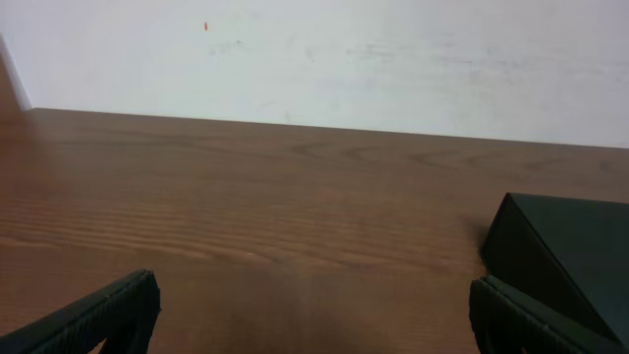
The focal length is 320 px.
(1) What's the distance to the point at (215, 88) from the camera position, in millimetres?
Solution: 579 mm
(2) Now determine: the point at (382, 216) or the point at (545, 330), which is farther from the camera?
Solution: the point at (382, 216)
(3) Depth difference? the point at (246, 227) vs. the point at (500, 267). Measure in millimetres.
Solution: 61 mm
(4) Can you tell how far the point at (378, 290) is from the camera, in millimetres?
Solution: 296 mm
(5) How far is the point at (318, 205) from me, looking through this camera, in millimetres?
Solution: 401 mm
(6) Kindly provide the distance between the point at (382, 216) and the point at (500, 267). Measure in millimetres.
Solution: 135 mm
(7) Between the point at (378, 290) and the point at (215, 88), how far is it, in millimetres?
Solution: 458 mm
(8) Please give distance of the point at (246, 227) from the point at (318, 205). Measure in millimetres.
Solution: 95 mm
